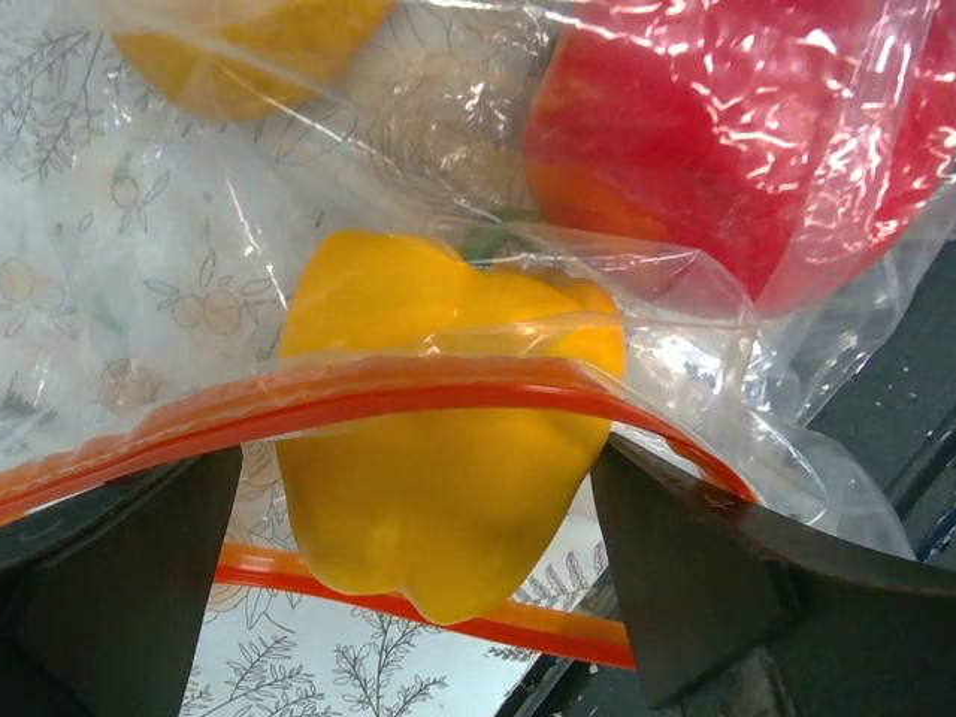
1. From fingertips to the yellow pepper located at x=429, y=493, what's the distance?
about 2.4 centimetres
